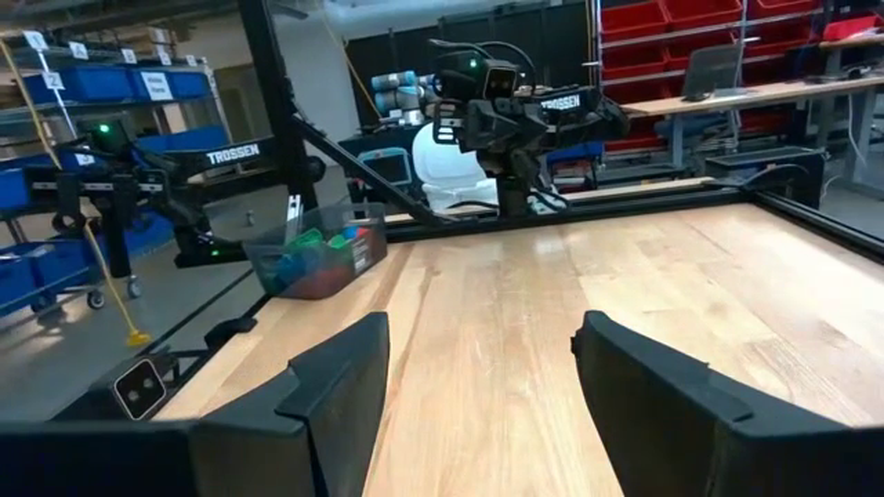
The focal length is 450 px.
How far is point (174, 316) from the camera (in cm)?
280.5
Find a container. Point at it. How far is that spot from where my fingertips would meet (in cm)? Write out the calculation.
Where the fingertips would meet: at (488, 328), depth ≈ 10.9 cm
Container: at (311, 254), depth ≈ 60.2 cm
Forward = object depth - fingertip depth = 60.2 - 10.9 = 49.3 cm
Right of the fingertips ≈ -19.1 cm
Down from the fingertips ≈ -1.5 cm
Straight-line distance = √(forward² + right² + down²) = √(49.3² + (-19.1)² + (-1.5)²) = 52.9 cm
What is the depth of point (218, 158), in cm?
77.7
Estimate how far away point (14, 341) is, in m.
2.940
